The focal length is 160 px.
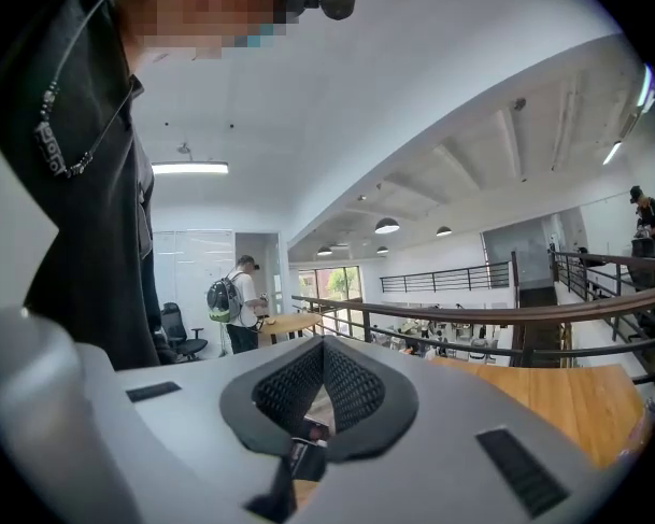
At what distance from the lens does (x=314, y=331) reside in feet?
8.813

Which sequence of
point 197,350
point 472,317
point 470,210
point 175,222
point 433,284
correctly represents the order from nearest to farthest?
point 472,317, point 197,350, point 175,222, point 470,210, point 433,284

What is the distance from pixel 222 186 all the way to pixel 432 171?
512.1cm

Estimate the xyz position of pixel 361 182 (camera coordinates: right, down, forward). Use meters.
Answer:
(0.331, -0.762, 1.445)

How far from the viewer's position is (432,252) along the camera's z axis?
245.84 inches

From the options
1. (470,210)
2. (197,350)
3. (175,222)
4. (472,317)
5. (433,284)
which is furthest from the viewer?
(433,284)

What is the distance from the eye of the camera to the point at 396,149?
100.8cm

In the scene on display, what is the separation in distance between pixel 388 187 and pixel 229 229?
4173 mm

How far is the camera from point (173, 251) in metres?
2.295

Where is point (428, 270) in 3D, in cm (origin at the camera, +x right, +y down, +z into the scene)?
(437.4, 38.5, 639.3)

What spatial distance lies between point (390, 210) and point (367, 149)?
15.151 ft

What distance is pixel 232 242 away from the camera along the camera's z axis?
2.883 m

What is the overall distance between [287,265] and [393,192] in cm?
369.8

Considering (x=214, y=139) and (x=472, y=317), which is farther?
(x=214, y=139)

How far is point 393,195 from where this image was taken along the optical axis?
4.637 m

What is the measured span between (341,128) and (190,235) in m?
3.078

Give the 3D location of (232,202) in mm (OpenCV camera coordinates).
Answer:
(-1954, -1219, 2959)

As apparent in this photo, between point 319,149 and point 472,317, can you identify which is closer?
point 472,317

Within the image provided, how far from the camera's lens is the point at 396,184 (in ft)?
13.395

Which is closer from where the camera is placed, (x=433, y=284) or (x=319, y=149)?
(x=319, y=149)

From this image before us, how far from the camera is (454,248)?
547.0cm

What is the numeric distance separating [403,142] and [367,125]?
1.865 ft

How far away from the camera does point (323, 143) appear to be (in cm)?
202.1
